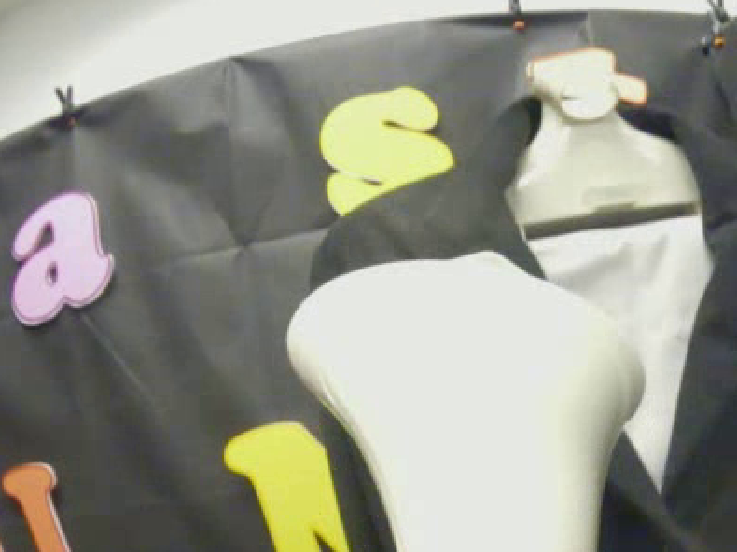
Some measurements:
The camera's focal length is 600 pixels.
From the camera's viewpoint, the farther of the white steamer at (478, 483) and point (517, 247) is point (517, 247).
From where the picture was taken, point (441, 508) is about 10.9 cm away.
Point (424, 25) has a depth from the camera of 94.4 cm.
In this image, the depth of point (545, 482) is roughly 10.9 cm.
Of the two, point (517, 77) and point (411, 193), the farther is point (517, 77).
